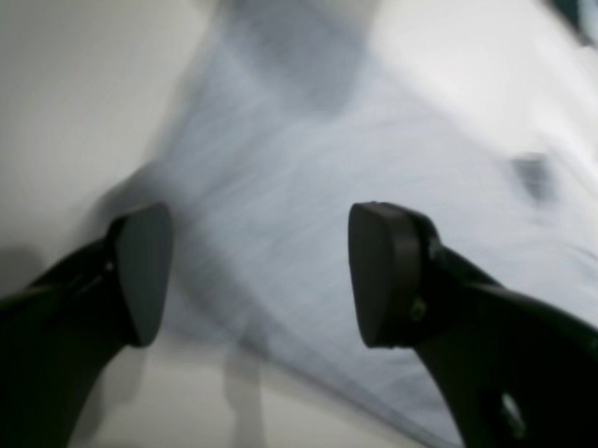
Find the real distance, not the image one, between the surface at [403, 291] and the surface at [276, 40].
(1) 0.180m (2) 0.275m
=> (2) 0.275m
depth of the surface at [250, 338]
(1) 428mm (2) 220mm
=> (2) 220mm
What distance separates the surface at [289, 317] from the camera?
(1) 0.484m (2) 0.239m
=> (2) 0.239m
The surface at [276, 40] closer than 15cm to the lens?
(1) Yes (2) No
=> (2) No
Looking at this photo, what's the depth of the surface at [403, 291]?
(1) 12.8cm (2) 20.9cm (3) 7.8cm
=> (3) 7.8cm
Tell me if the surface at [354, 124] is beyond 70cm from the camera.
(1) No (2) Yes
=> (1) No
